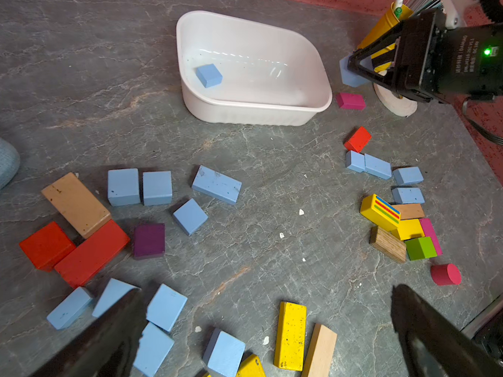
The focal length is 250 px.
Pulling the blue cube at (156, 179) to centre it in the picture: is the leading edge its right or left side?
Right.
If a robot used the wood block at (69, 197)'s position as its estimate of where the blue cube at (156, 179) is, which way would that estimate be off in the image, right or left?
Left.
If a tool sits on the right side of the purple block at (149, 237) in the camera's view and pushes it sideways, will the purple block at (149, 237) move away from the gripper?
Yes.
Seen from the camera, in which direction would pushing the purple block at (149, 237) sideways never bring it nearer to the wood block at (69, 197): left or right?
Right.
